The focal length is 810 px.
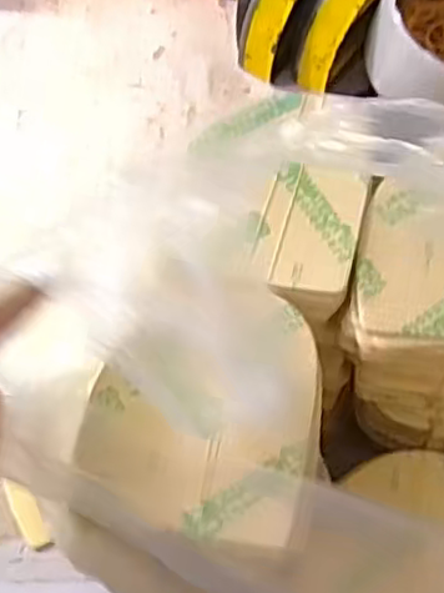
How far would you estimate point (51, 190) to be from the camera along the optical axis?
24.84 inches

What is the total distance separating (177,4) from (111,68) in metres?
0.086

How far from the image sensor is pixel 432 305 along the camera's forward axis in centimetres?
41.5

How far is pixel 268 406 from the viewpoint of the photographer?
1.282 feet

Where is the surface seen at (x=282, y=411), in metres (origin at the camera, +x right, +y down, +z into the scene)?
(0.029, 0.055, 0.389)

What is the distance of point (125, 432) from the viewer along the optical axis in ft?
1.233

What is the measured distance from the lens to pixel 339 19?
60.7 centimetres

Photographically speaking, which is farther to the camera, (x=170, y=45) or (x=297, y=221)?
(x=170, y=45)

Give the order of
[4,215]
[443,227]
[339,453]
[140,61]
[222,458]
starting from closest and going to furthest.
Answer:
[222,458], [443,227], [339,453], [4,215], [140,61]

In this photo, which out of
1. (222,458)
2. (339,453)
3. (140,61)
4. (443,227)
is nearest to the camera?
(222,458)

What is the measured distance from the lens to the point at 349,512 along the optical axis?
41.9cm

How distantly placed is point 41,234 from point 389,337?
318 millimetres

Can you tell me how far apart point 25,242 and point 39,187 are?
4.5 cm

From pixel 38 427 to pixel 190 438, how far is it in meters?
0.086

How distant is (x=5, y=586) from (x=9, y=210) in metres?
0.273

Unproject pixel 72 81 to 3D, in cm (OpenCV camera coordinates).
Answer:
(-12.4, -17.8, 66.6)

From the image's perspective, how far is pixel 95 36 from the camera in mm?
688

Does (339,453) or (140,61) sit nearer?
(339,453)

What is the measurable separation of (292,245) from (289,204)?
0.025m

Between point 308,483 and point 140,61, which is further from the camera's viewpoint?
point 140,61

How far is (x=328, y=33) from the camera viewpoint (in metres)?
0.621

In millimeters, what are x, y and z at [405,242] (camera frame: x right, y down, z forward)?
(96, -28, 429)

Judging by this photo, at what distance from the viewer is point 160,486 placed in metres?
0.372
